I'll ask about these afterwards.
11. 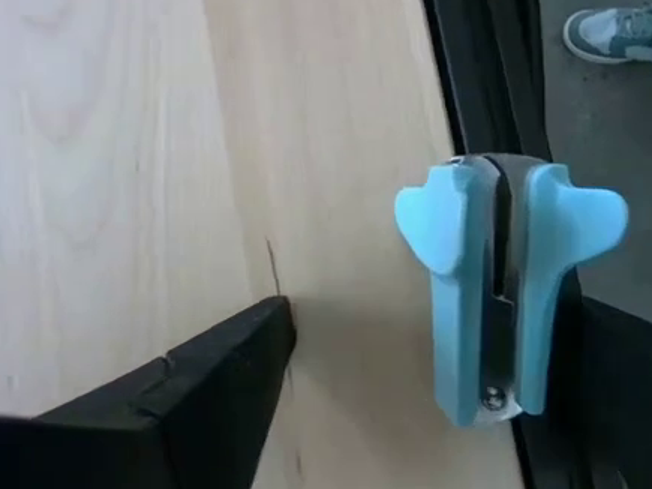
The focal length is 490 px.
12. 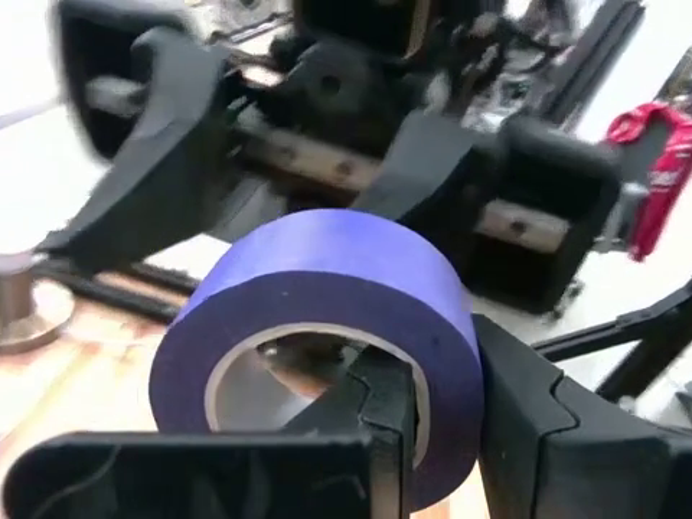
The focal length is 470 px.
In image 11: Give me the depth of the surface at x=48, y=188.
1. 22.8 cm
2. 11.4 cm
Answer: 2.
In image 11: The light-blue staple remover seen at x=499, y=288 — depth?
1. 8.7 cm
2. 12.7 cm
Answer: 1.
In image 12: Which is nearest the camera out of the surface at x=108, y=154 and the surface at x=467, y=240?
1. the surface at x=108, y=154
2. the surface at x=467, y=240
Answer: 2.
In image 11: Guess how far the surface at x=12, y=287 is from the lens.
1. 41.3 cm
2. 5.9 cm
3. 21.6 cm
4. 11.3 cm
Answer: 4.
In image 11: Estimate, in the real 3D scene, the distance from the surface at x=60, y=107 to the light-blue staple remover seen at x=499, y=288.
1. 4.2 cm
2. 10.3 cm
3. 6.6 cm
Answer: 2.
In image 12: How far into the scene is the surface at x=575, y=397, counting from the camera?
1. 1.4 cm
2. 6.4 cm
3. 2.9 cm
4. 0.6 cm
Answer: 2.
